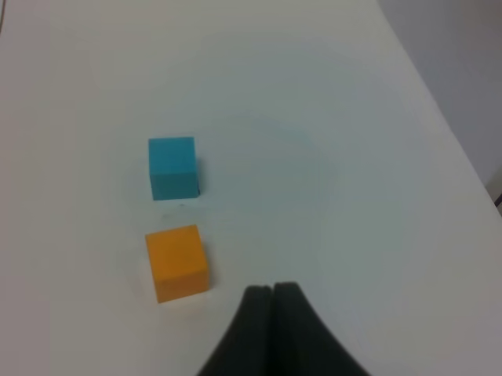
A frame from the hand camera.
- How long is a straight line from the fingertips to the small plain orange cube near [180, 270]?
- 24 centimeters
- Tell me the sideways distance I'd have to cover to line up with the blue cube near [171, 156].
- Left: 6 centimeters
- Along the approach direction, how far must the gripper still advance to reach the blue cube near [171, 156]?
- 30 centimeters
